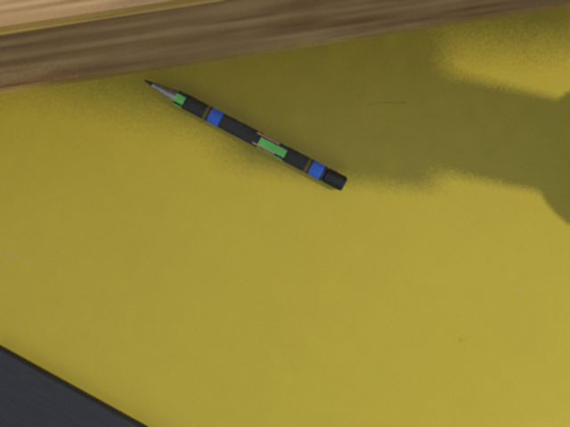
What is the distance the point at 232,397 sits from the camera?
0.863 meters

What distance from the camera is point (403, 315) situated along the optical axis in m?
0.867

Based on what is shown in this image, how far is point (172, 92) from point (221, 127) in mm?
34

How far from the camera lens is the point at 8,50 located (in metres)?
0.859

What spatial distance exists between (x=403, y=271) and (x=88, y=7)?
0.261 m

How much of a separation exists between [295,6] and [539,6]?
0.447ft

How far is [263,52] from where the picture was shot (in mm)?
871

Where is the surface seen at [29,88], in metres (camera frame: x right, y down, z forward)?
(-0.144, -0.071, 0.872)

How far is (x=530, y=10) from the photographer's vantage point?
2.855 ft

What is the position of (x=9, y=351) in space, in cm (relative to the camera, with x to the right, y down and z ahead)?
(-15.2, 7.6, 85.4)

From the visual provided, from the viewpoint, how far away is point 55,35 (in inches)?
33.84

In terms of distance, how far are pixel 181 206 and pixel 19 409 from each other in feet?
0.471

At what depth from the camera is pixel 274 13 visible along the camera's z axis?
2.825 ft

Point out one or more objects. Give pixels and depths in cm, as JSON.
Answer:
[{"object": "pen", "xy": [252, 136], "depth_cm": 86.5}]

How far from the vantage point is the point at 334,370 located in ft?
2.837
